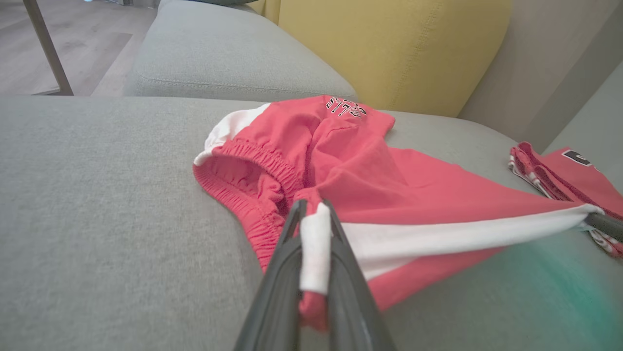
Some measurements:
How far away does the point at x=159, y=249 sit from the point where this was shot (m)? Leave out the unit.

0.148

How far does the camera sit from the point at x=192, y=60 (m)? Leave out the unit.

0.500

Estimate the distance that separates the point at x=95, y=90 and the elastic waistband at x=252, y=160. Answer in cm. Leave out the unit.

129.2

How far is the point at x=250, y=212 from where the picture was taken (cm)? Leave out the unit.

16.4

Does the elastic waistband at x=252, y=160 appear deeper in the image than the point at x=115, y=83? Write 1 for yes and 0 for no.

0

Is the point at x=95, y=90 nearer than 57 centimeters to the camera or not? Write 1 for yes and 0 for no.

0

